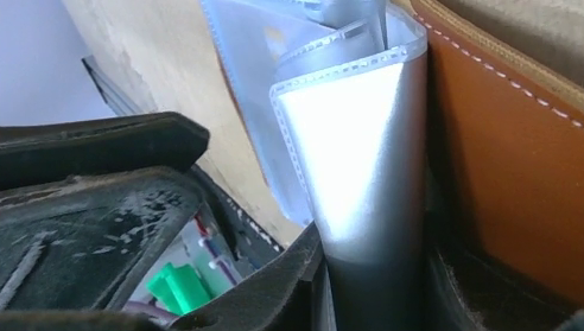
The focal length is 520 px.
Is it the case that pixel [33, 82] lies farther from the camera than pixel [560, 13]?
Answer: yes
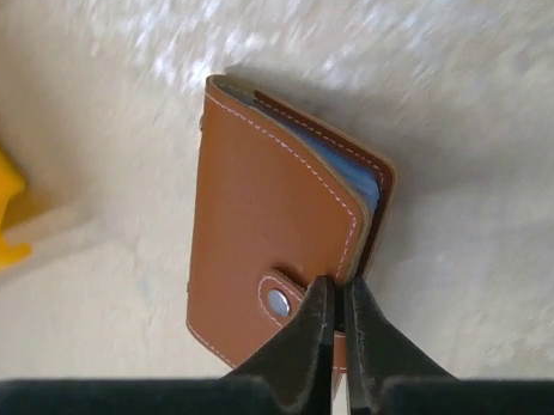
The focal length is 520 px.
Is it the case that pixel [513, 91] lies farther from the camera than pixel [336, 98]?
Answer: no
